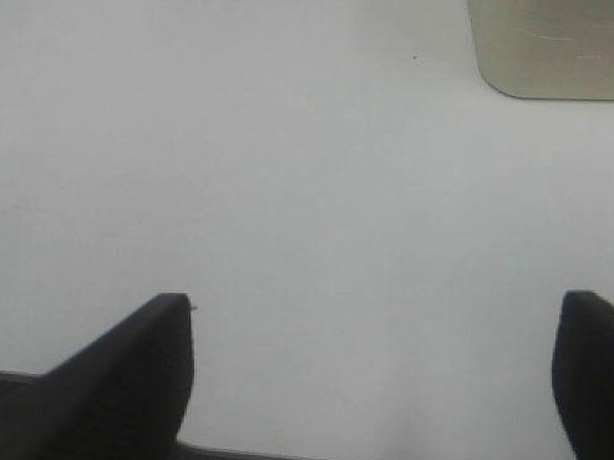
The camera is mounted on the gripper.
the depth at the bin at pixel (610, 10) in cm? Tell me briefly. Looks like 36.7 centimeters.
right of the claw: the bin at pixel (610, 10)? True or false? True.
